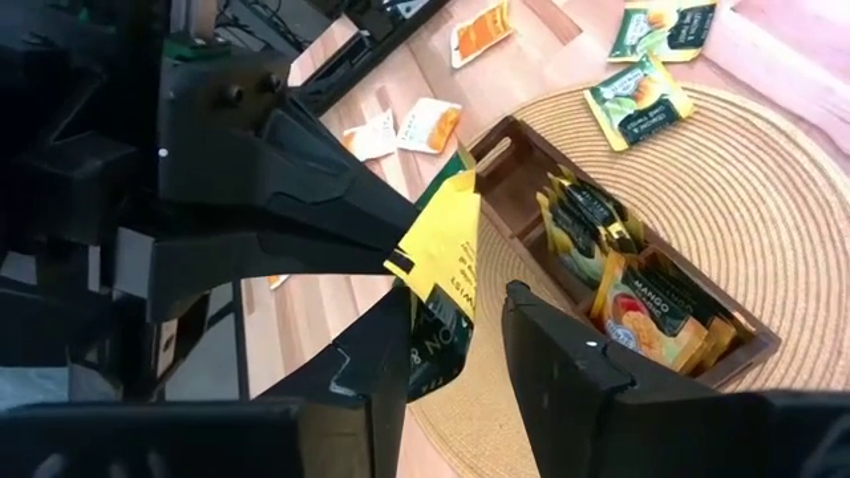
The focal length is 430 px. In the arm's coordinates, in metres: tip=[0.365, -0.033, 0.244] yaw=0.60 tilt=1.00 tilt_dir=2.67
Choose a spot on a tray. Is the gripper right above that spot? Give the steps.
Tray: at (744, 319)
Spot straight below the gripper: (464, 308)
Offset right in the image ≈ 0.058 m
Offset up in the image ≈ 0.028 m, ignoring height (the point only appears below the landing spot because of the viewpoint)
Image right, in the arm's axes = (cos(yaw), sin(yaw)) = (cos(0.60), sin(0.60)) = (0.825, 0.565)
Image up, in the arm's axes = (-sin(yaw), cos(yaw)) = (-0.565, 0.825)
Move = offset right · image right + offset up · image up = 0.058 · (0.825, 0.565) + 0.028 · (-0.565, 0.825) = (0.032, 0.056) m
Target = tip + move = (0.365, -0.033) + (0.032, 0.056) = (0.397, 0.023) m
Length of the move = √(0.032² + 0.056²) = 0.064 m
Lined up (within 0.02 m)? 0.064 ≥ 0.02, so no
